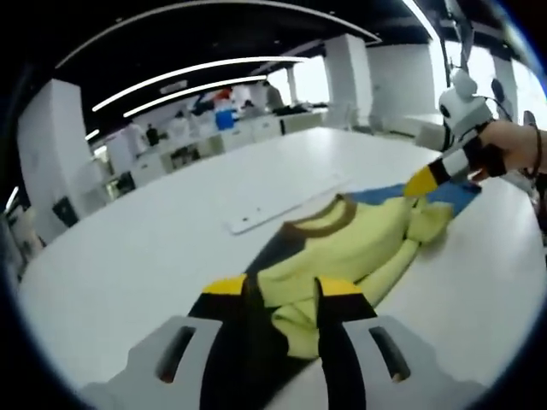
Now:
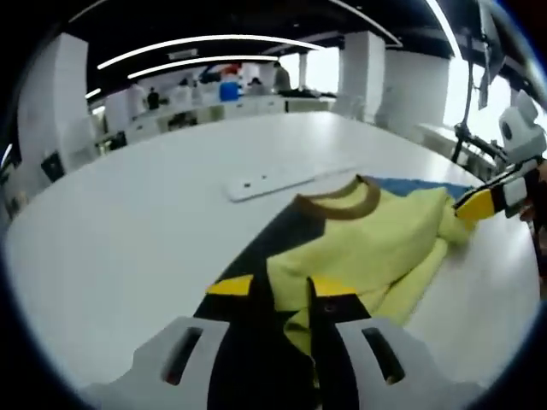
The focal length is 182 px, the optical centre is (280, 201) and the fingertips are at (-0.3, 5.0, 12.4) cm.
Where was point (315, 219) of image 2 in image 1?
[298, 240]
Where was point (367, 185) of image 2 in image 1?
[345, 202]
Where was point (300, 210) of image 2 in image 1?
[286, 234]
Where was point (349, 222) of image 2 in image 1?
[326, 237]
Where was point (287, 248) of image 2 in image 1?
[274, 264]
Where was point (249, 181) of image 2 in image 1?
[246, 215]
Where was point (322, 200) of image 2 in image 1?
[304, 223]
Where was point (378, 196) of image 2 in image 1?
[354, 210]
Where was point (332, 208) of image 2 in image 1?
[312, 229]
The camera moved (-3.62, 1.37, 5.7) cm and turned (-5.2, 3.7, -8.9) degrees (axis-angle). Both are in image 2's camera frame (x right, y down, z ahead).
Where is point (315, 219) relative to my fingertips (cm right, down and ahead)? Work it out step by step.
Same point in image 1: (298, 240)
Lens distortion: small
Corrected for the turn = (298, 240) rotated by (5.2, -3.7, 8.9) degrees = (281, 224)
Shift in x = 281 − 315 = -34 px
Pixels from centre = 281 − 280 = 1 px
Depth = (focal length × move right − pixels from centre × move ahead) / shift = (182 × (-3.62) − 1 × 5.7) / (-34) = (-658.84 − 5.7) / (-34) = -664.54 / (-34) = 19.5 cm
Right of the camera = (x − centre x) × depth / focal length = (315 − 280) × 19.5 / 182 = 3.8 cm
Down from the camera = (y − centre y) × depth / focal length = (219 − 201) × 19.5 / 182 = 1.9 cm
From the fingertips = (right, down, depth) − fingertips = (3.8, 1.9, 19.5) − (-0.3, 5.0, 12.4) = (4.1, -3.1, 7.1) cm
If I closed now, would that point be between the fingertips? no
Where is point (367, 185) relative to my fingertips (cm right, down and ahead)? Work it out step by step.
Same point in image 1: (345, 202)
Lens distortion: too large to triangulate
Depth by eye ≈ 24.8 cm
Right of the camera ≈ 13.1 cm
Down from the camera ≈ -2.3 cm
From the fingertips = (right, down, depth) − fingertips = (13.1, -2.3, 24.8) − (-0.3, 5.0, 12.4) = (13.4, -7.3, 12.4) cm
If I closed now, would that point be between the fingertips? no
